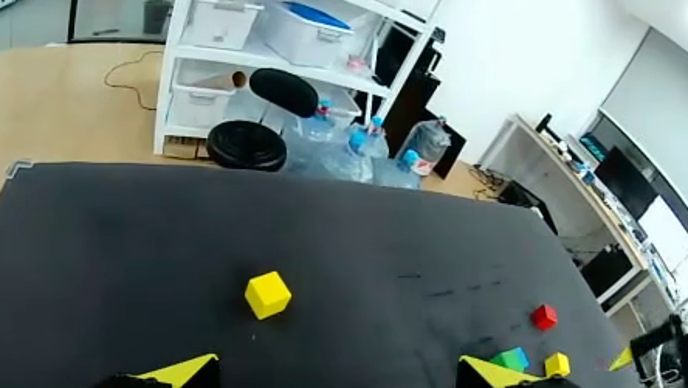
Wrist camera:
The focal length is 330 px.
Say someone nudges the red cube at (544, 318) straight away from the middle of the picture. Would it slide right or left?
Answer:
right
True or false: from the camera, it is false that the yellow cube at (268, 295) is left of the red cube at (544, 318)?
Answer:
false
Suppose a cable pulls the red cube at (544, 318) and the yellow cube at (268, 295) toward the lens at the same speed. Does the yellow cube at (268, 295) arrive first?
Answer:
yes
